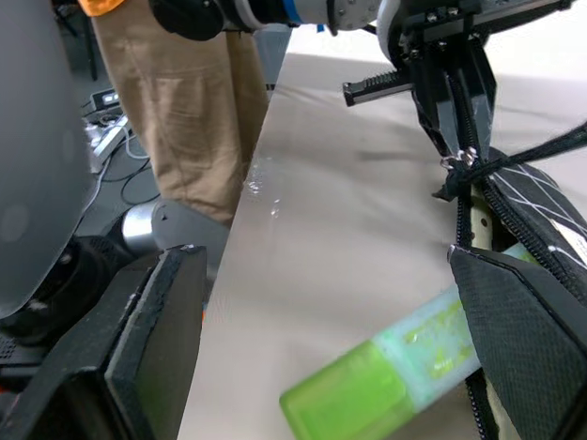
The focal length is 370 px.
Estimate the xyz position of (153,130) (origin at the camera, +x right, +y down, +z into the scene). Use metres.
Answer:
(-0.286, -0.183, 0.751)

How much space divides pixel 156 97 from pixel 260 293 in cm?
59.3

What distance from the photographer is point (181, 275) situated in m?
0.077

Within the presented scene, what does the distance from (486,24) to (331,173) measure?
13.2 centimetres

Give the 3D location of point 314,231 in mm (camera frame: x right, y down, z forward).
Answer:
(14, 7, 244)

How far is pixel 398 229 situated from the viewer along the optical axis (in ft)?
0.783

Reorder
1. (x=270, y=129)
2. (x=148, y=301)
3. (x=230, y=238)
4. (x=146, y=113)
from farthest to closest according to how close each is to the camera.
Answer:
1. (x=146, y=113)
2. (x=270, y=129)
3. (x=230, y=238)
4. (x=148, y=301)

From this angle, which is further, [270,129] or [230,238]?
[270,129]

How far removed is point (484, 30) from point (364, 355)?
0.548 feet

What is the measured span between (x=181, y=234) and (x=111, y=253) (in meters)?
0.085

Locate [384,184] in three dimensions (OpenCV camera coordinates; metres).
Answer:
(0.065, -0.025, 0.265)

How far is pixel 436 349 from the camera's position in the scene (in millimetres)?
121

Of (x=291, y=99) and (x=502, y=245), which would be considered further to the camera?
(x=291, y=99)

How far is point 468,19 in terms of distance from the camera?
0.582 ft

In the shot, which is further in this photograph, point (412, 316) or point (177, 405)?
point (412, 316)

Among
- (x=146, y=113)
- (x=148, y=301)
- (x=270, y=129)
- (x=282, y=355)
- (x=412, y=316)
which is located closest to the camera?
(x=148, y=301)

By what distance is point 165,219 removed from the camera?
0.425 m

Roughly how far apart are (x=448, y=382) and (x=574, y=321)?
0.216 feet

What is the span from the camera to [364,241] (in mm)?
235

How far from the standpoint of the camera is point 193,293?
86 mm

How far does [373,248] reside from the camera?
23.1 centimetres

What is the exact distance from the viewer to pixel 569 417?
6.1cm

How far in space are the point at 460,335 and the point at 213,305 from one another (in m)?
0.137
